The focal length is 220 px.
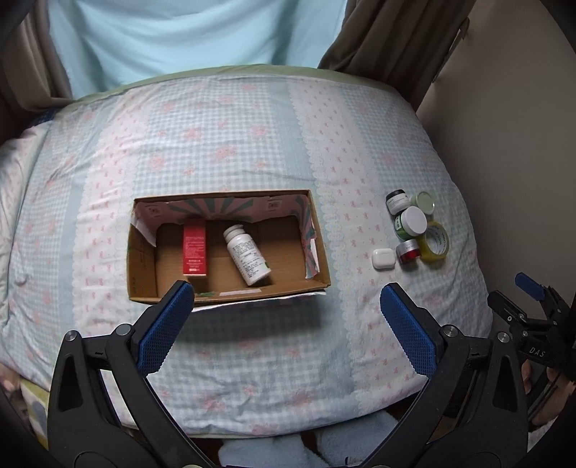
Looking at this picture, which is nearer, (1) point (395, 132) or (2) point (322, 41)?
(1) point (395, 132)

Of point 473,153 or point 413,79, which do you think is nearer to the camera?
point 473,153

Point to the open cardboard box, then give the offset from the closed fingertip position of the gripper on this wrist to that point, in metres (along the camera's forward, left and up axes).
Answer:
[142,266], offset (0.189, 0.250, -0.045)

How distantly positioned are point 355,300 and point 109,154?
0.711m

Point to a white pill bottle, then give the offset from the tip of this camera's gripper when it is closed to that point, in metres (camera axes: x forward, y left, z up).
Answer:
(247, 257), offset (0.240, 0.069, -0.028)

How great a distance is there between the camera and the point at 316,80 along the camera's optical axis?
0.649 metres

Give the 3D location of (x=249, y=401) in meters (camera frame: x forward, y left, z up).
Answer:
(0.304, 0.071, -0.333)

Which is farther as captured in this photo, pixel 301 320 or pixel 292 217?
pixel 292 217

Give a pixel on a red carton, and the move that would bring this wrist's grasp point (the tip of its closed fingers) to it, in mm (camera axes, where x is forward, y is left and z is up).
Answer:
[194, 248], offset (234, 163, -15)

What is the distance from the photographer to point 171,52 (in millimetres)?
635

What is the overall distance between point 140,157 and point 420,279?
74.9 cm

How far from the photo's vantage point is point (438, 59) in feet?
1.853

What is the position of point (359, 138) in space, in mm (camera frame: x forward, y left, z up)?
(579, -204, 234)

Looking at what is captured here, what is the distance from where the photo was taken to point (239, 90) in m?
0.580

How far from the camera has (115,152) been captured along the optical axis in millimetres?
446

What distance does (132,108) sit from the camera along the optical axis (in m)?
0.505

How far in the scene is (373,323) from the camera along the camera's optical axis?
1.303 feet

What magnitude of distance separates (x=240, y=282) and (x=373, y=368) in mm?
325

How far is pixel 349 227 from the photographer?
0.475 metres

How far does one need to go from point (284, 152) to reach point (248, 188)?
0.132 meters
